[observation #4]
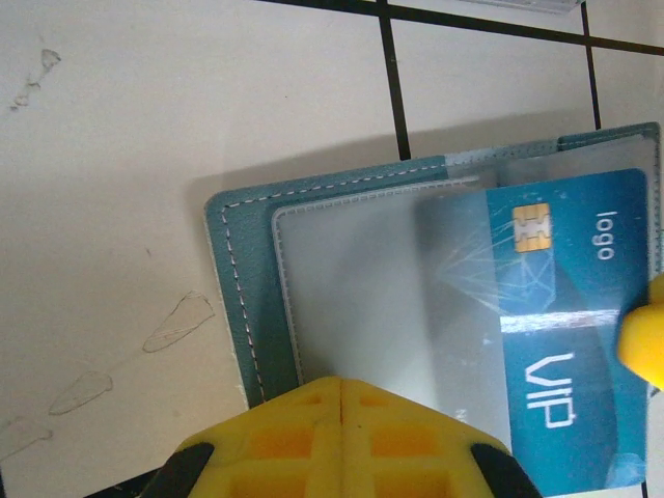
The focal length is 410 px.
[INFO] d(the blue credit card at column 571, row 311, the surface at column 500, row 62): 0.083 m
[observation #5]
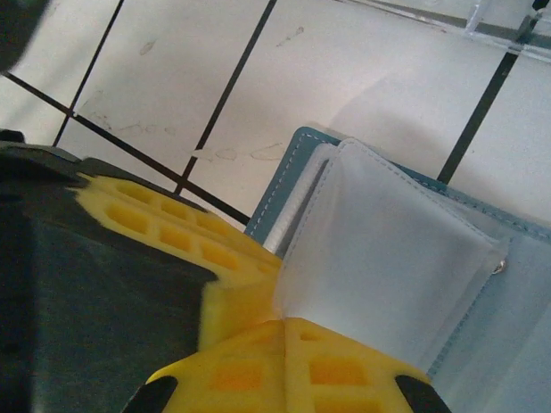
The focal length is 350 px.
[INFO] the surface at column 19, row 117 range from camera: 0.228 m
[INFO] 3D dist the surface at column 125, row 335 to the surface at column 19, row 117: 0.225 m
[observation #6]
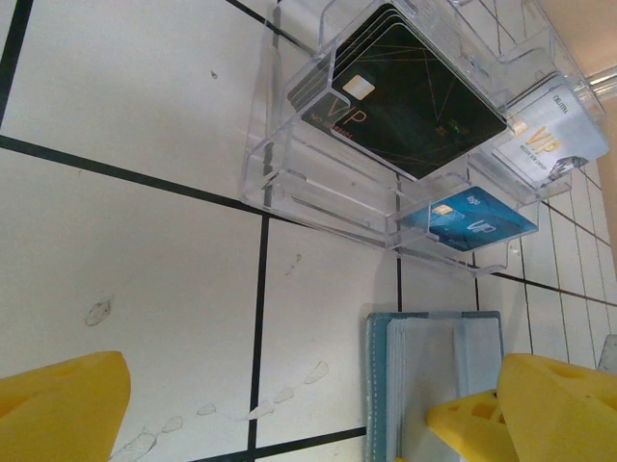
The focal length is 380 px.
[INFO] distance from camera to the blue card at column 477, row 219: 0.233 m
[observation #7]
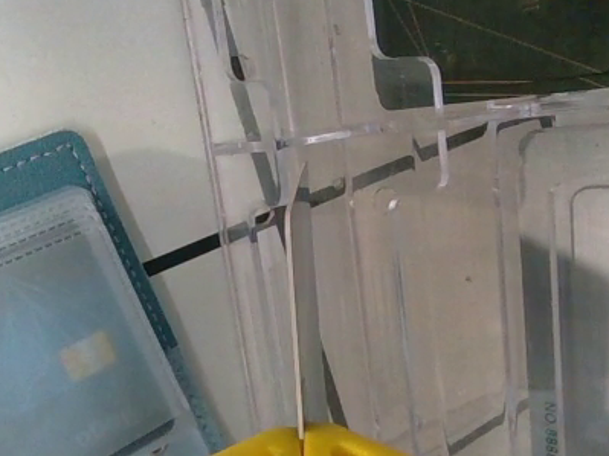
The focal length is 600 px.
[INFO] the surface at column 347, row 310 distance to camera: 0.175 m
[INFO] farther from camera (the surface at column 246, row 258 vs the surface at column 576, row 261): the surface at column 246, row 258
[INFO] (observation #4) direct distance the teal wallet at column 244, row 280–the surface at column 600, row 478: 0.107 m
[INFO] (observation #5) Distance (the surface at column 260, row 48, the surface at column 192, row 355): 0.132 m
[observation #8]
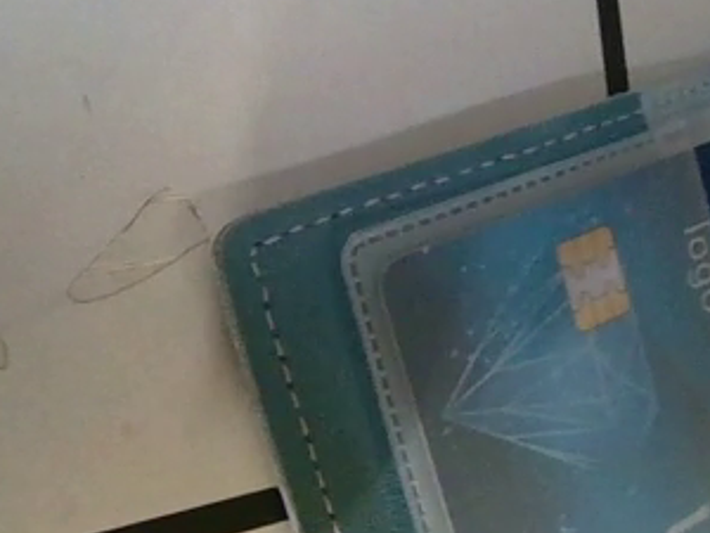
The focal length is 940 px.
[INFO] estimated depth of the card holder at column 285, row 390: 0.097 m
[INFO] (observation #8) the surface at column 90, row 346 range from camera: 0.093 m
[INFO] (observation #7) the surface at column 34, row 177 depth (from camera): 0.127 m
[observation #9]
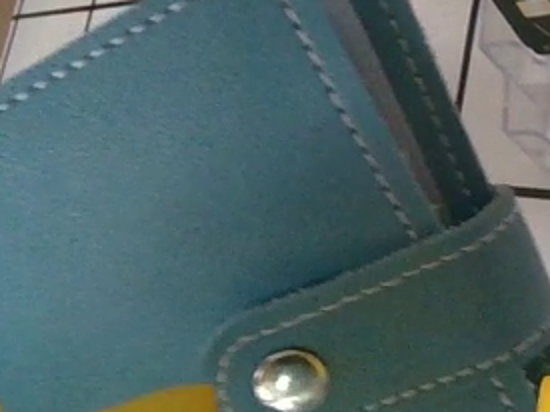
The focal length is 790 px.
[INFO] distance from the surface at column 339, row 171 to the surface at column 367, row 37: 0.021 m
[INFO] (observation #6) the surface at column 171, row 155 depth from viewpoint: 0.148 m
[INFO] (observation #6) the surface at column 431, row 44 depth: 0.137 m
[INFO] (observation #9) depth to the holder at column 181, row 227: 0.106 m
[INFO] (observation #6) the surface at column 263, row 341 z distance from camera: 0.161 m
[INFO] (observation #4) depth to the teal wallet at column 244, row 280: 0.086 m
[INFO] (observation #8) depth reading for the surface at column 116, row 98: 0.094 m
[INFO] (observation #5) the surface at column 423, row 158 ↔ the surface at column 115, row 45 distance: 0.177 m
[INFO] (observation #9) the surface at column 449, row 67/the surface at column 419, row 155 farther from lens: the surface at column 449, row 67
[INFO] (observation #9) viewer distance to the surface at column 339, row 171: 0.099 m
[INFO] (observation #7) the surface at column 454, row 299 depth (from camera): 0.193 m
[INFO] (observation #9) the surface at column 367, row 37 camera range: 0.107 m
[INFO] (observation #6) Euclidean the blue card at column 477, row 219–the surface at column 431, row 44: 0.128 m
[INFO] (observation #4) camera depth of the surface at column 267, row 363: 0.088 m
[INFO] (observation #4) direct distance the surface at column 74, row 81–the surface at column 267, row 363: 0.067 m
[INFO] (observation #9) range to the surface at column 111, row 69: 0.101 m
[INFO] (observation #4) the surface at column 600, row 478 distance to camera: 0.108 m
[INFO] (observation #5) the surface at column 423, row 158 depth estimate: 0.122 m
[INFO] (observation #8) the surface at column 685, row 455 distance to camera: 0.116 m
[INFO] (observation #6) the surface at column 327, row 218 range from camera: 0.198 m
